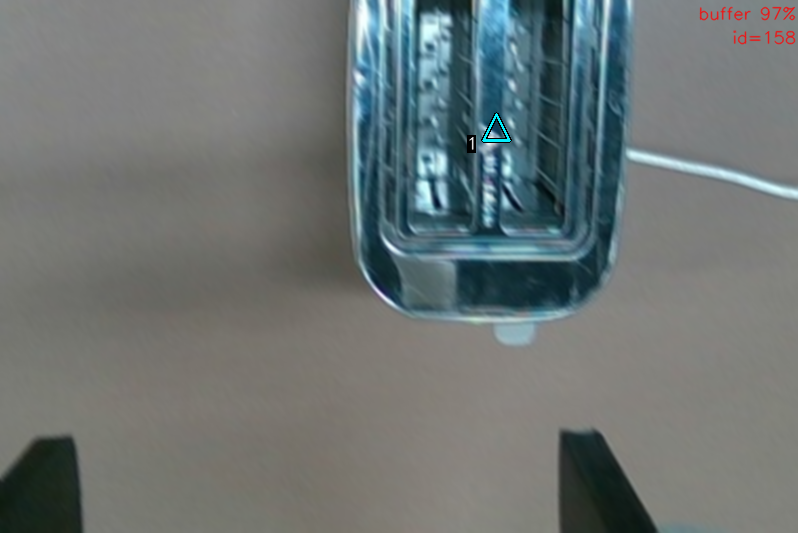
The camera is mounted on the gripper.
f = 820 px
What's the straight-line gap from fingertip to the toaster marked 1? 12.4 in
